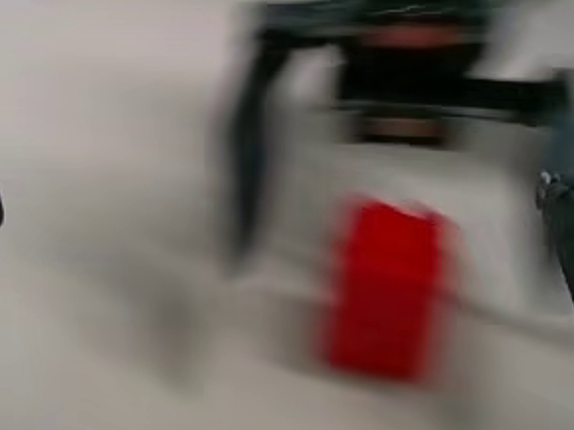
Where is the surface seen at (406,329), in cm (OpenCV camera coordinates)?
(3.1, 3.0, 21.6)

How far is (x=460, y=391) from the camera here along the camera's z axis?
229 millimetres

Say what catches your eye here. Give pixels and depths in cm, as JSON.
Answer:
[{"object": "red cube", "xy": [386, 288], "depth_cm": 21.2}]

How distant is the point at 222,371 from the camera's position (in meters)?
0.226

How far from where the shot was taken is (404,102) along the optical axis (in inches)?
9.79

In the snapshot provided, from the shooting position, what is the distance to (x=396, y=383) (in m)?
0.229

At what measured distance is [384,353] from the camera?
22.0cm

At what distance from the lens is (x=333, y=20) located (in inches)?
9.06

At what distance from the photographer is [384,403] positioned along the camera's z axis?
223mm

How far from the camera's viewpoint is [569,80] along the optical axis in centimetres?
25.3

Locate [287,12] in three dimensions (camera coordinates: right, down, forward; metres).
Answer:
(0.000, -0.061, 0.232)
